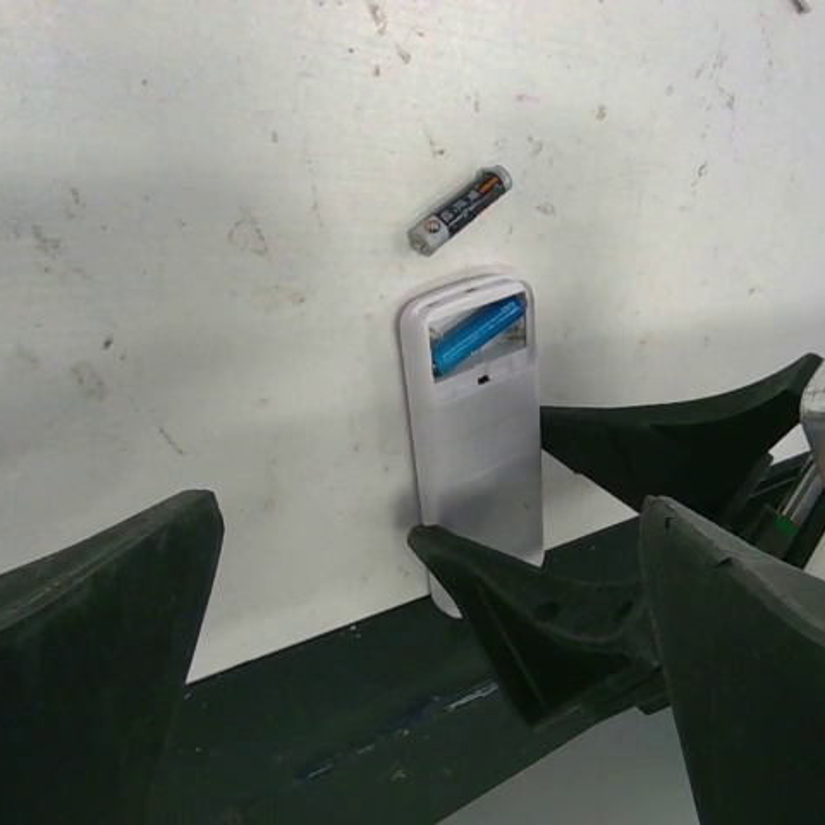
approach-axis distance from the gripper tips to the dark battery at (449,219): 5.0 inches
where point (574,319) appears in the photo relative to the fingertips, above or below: above
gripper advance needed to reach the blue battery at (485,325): 4.5 inches
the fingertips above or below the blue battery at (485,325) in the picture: below
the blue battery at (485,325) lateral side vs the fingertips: right
